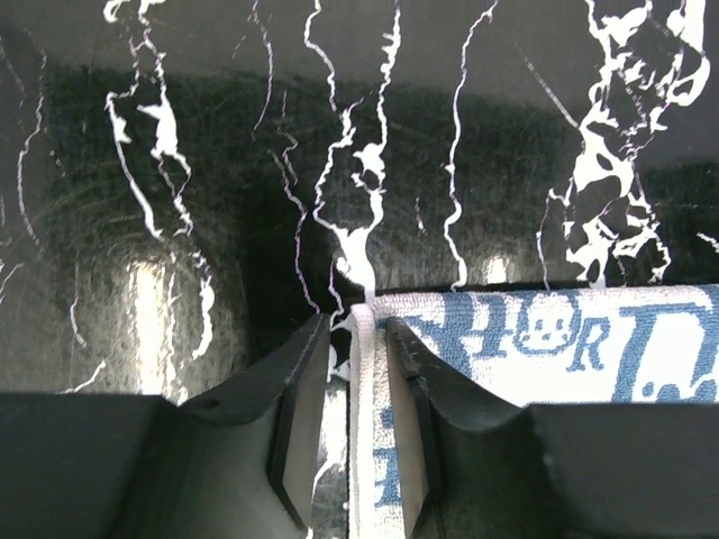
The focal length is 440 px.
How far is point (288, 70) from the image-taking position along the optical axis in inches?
5.39

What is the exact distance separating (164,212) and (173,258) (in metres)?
0.01

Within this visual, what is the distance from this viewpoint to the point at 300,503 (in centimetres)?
8.8

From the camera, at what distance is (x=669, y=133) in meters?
0.17

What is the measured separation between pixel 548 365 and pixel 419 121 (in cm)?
10.1

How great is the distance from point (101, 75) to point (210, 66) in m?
0.03

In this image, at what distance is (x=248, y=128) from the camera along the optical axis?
13.7 cm

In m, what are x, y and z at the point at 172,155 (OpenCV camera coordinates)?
(-0.058, -0.036, 0.133)

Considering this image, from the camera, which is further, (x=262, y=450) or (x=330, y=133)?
(x=330, y=133)

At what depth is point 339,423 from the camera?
16.1cm

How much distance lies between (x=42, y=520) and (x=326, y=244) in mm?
123

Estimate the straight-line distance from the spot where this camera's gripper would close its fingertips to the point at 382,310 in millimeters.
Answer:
12

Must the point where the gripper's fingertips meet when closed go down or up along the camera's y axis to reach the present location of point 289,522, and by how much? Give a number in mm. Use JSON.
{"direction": "down", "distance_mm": 27}

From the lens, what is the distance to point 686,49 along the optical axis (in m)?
0.17

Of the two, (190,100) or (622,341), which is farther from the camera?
(622,341)

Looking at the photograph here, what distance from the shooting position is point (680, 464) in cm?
3.1

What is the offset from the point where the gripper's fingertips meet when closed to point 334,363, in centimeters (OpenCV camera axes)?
(-0.8, 1.3, 0.7)

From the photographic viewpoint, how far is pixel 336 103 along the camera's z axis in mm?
142

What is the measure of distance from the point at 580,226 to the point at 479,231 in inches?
1.73

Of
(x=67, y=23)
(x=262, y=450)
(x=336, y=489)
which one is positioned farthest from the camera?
(x=336, y=489)

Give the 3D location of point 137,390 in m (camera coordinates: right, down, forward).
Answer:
(-0.073, 0.038, 0.142)

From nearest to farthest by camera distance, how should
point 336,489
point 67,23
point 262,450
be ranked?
point 262,450, point 67,23, point 336,489

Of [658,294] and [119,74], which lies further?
[658,294]

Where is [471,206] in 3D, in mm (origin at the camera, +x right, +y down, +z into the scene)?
(40, -25, 159)

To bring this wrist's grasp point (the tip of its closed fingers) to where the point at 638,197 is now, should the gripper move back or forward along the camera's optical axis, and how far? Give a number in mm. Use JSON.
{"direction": "forward", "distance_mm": 26}

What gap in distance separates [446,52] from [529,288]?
9.2cm

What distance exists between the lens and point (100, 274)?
134mm
